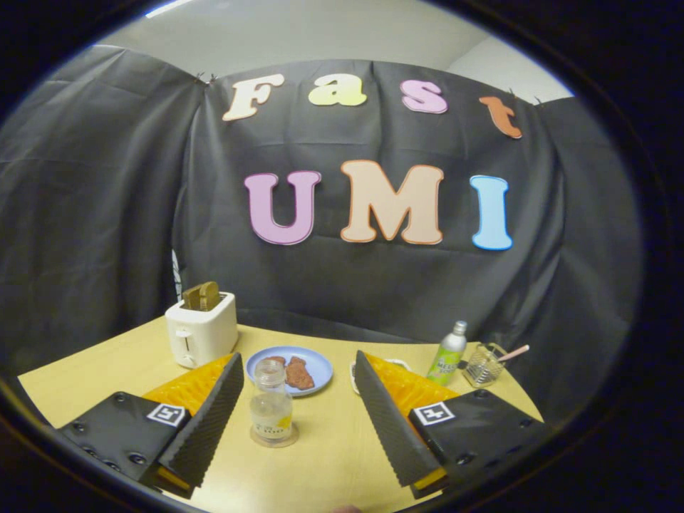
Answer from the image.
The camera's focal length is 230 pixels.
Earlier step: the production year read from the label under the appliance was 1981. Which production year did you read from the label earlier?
The production year I read was 1981.

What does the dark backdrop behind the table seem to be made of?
Black cloth

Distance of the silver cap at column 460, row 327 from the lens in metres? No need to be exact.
0.42 m

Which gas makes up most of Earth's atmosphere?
Nitrogen

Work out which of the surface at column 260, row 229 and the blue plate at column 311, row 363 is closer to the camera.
the blue plate at column 311, row 363

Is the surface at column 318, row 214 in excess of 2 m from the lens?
no

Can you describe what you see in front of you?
My two gripper fingers reach over a light table with a white toaster, a clear bottle, a blue plate of brown food and a green bottle, in front of a dark backdrop with colorful letters spelling "Fast UMI".

